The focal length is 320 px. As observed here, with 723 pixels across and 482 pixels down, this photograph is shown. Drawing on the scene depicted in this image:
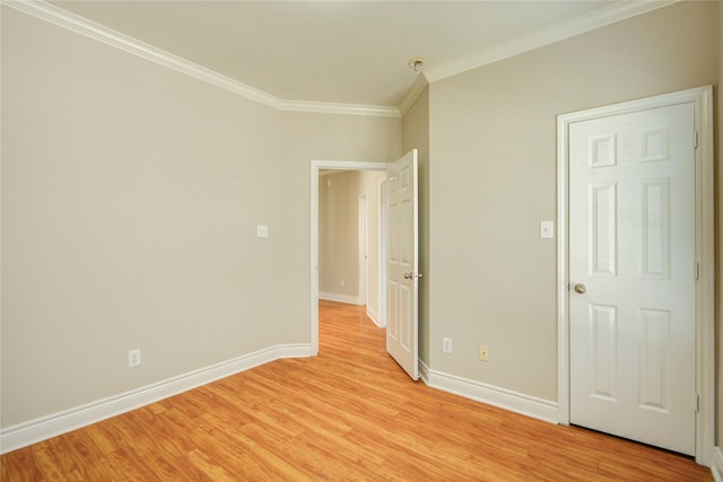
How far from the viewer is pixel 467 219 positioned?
2570 millimetres

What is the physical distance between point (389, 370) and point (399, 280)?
0.86 metres

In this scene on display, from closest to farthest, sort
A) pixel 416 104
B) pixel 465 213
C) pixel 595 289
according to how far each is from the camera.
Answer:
1. pixel 595 289
2. pixel 465 213
3. pixel 416 104

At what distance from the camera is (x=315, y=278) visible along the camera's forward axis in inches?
136

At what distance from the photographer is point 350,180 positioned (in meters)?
6.36

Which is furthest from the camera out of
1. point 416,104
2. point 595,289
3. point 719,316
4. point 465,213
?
point 416,104

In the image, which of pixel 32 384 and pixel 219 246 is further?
pixel 219 246

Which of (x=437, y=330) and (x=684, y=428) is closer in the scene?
(x=684, y=428)

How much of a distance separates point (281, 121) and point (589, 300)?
3.13m

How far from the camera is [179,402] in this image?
96.9 inches

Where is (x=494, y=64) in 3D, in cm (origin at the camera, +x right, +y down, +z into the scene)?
(101, -134, 246)

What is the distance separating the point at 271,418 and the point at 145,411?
0.94 meters

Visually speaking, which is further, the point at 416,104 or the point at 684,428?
the point at 416,104

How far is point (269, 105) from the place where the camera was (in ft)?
10.8

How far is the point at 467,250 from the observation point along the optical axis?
2.57m

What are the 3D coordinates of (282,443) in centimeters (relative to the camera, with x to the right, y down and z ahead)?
(-48, 123, 197)

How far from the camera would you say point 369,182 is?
549cm

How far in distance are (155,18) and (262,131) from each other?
124 cm

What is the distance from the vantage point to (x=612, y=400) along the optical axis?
203cm

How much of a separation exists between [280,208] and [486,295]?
2.17 m

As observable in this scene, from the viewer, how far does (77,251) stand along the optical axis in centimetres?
212

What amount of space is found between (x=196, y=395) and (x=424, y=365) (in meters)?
1.92

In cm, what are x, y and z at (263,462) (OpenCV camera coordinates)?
(-54, 123, 180)
